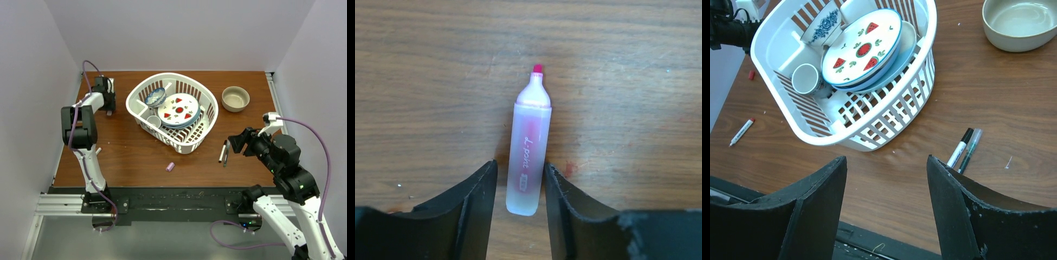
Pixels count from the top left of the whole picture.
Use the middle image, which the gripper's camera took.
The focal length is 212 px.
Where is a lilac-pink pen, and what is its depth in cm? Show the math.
Position in the image: (530, 130)
Edges: (519, 214), (538, 64)
Size in pixels = √((538 − 519)² + (214 − 64)²) = 151 px
Physical size ≈ 10.3 cm
Distance = focal length × physical size ÷ size in pixels = 212 × 10.3 ÷ 151 = 14.5 cm
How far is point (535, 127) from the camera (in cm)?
13.1
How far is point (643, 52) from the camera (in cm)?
12.5
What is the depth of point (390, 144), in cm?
16.0
